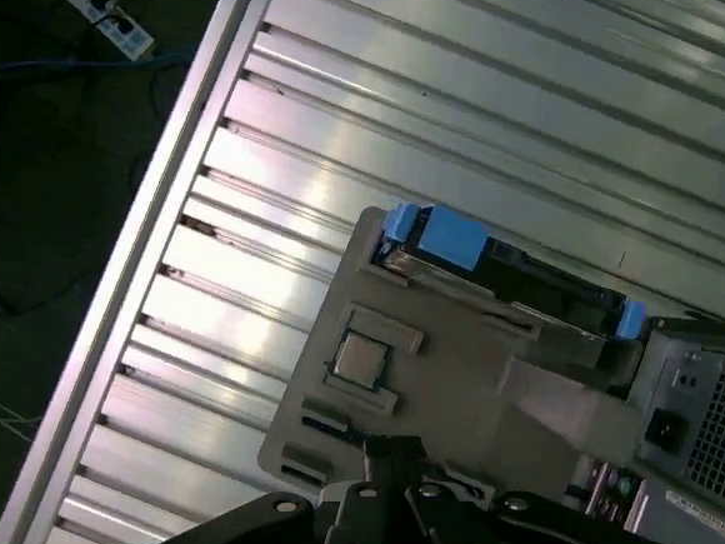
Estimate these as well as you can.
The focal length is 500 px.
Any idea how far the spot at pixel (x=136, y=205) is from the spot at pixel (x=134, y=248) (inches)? 1.3 inches
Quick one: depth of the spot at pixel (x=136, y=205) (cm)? 36.8 centimeters
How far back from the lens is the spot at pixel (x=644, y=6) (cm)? 38.2 centimeters
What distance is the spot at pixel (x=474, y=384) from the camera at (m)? 0.363 meters
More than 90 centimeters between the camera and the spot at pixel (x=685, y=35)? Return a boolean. false
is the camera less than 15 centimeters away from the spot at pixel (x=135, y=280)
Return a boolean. false
